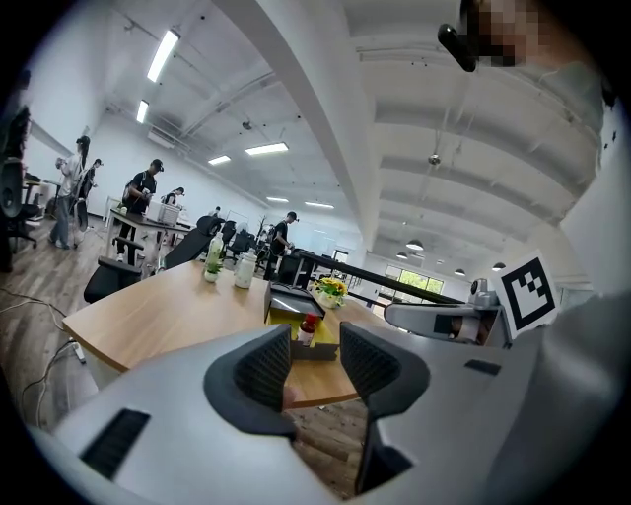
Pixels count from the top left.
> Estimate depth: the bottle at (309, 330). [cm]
36.9 centimetres.
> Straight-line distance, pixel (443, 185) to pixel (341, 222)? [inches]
140.6 inches.
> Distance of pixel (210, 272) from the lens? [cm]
56.9 centimetres.
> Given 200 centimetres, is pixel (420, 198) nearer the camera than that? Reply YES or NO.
NO.
